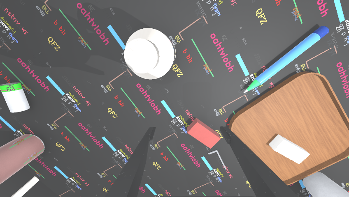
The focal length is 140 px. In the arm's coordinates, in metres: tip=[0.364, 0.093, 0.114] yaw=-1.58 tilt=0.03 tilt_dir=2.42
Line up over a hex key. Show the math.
Hex key: at (219, 156)
Going straight down, the gripper lands at: (184, 93)
Gap right in the picture ≈ 0.073 m
Gap up in the picture ≈ -0.137 m
Picture right, in the arm's axes = (cos(yaw), sin(yaw)) = (cos(-1.58), sin(-1.58)) = (-0.009, -1.000)
Picture up, in the arm's axes = (-sin(yaw), cos(yaw)) = (1.000, -0.009)
Move = gap right × picture right + gap up × picture up = 0.073 × (-0.009, -1.000) + (-0.137) × (1.000, -0.009) = (-0.138, -0.072) m
Goal = tip + move = (0.364, 0.093) + (-0.138, -0.072) = (0.226, 0.021) m
Length of the move = √((-0.138)² + (-0.072)²) = 0.156 m
Already lined up (within 0.02 m)? 0.156 ≥ 0.02, so no
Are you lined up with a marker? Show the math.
Marker: at (289, 56)
Going straight down, the gripper lands at: (184, 93)
Gap right in the picture ≈ 0.160 m
Gap up in the picture ≈ 0.062 m
Picture right, in the arm's axes = (cos(yaw), sin(yaw)) = (cos(-1.58), sin(-1.58)) = (-0.009, -1.000)
Picture up, in the arm's axes = (-sin(yaw), cos(yaw)) = (1.000, -0.009)
Move = gap right × picture right + gap up × picture up = 0.160 × (-0.009, -1.000) + 0.062 × (1.000, -0.009) = (0.061, -0.161) m
Goal = tip + move = (0.364, 0.093) + (0.061, -0.161) = (0.425, -0.068) m
Length of the move = √(0.061² + (-0.161)²) = 0.172 m
Lined up (within 0.02 m)? 0.172 ≥ 0.02, so no
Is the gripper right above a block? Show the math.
Block: at (203, 133)
Going straight down, the gripper lands at: (184, 93)
Gap right in the picture ≈ 0.035 m
Gap up in the picture ≈ -0.072 m
Picture right, in the arm's axes = (cos(yaw), sin(yaw)) = (cos(-1.58), sin(-1.58)) = (-0.009, -1.000)
Picture up, in the arm's axes = (-sin(yaw), cos(yaw)) = (1.000, -0.009)
Move = gap right × picture right + gap up × picture up = 0.035 × (-0.009, -1.000) + (-0.072) × (1.000, -0.009) = (-0.072, -0.034) m
Goal = tip + move = (0.364, 0.093) + (-0.072, -0.034) = (0.292, 0.059) m
Length of the move = √((-0.072)² + (-0.034)²) = 0.080 m
Lined up (within 0.02 m)? 0.080 ≥ 0.02, so no
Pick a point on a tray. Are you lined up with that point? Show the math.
Tray: at (298, 122)
Going straight down, the gripper lands at: (184, 93)
Gap right in the picture ≈ 0.211 m
Gap up in the picture ≈ -0.055 m
Picture right, in the arm's axes = (cos(yaw), sin(yaw)) = (cos(-1.58), sin(-1.58)) = (-0.009, -1.000)
Picture up, in the arm's axes = (-sin(yaw), cos(yaw)) = (1.000, -0.009)
Move = gap right × picture right + gap up × picture up = 0.211 × (-0.009, -1.000) + (-0.055) × (1.000, -0.009) = (-0.057, -0.211) m
Goal = tip + move = (0.364, 0.093) + (-0.057, -0.211) = (0.307, -0.118) m
Length of the move = √((-0.057)² + (-0.211)²) = 0.219 m
Lined up (within 0.02 m)? 0.219 ≥ 0.02, so no
